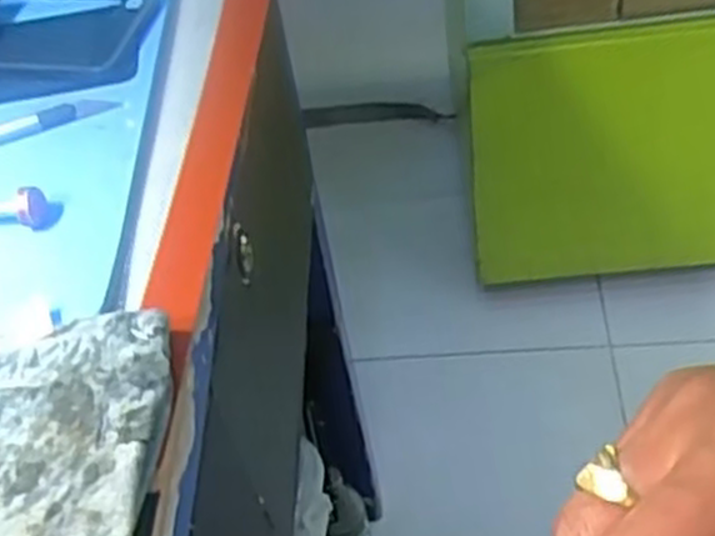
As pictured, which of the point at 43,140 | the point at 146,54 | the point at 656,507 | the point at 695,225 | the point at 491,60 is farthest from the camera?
the point at 695,225

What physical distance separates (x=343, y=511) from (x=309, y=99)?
1073 mm

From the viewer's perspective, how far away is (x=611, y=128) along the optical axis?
3.948ft

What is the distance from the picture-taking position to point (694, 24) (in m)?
1.089

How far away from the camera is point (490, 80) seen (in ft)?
3.689

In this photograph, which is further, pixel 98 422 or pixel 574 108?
pixel 574 108

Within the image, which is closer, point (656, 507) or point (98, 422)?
point (656, 507)

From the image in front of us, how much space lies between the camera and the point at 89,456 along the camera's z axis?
332 mm

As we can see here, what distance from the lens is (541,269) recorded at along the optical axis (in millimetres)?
1377

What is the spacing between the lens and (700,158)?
1.250m

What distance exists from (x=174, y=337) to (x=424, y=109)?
1482mm

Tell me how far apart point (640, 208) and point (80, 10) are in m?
0.947

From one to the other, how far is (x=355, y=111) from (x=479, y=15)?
57.1 cm

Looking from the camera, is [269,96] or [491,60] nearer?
[269,96]

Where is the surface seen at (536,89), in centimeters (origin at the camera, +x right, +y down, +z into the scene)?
(21.5, -21.3, 113.9)

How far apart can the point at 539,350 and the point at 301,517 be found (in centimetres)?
62.4

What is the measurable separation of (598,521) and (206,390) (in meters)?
0.217

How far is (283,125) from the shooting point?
699 millimetres

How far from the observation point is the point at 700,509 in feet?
0.660

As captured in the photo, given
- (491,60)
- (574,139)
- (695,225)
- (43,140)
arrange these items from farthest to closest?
(695,225) > (574,139) > (491,60) > (43,140)

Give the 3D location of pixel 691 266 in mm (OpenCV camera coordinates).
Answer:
(496, -1, 1396)

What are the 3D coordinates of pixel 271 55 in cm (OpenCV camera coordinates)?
(-5.9, -14.7, 65.9)

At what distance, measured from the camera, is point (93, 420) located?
341mm
